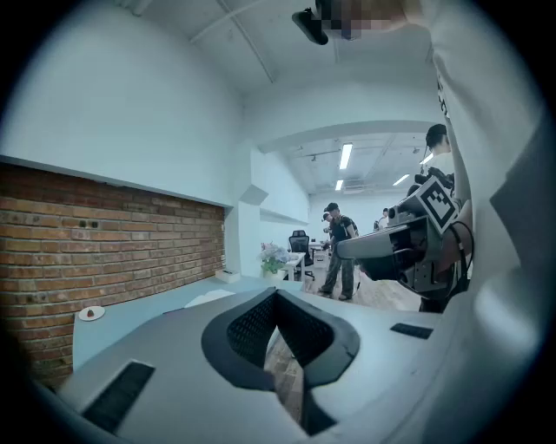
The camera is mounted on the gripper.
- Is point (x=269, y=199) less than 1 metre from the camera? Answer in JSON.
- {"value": false}
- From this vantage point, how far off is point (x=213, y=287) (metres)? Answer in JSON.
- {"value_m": 0.85}
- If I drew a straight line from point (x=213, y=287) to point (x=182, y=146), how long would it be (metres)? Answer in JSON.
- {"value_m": 1.03}
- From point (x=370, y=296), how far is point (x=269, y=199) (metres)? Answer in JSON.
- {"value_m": 2.39}
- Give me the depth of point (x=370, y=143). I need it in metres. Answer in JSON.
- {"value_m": 2.63}
